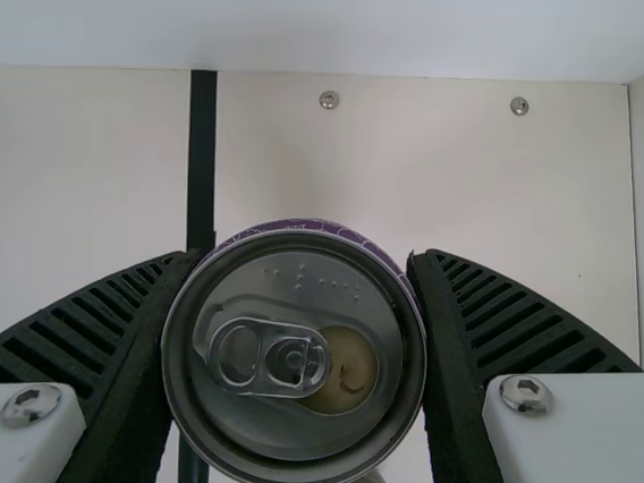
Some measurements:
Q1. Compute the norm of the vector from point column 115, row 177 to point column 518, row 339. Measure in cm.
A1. Between point column 115, row 177 and point column 518, row 339, the distance is 29 cm.

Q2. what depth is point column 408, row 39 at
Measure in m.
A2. From the viewpoint of this photo, point column 408, row 39 is 0.26 m away.

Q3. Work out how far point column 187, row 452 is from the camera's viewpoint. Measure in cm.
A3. Relative to the camera, point column 187, row 452 sits at a depth of 30 cm.

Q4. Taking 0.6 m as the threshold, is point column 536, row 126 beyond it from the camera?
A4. no

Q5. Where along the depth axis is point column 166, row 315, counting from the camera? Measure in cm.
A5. The estimated depth of point column 166, row 315 from the camera is 9 cm.

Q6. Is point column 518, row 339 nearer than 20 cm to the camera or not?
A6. yes

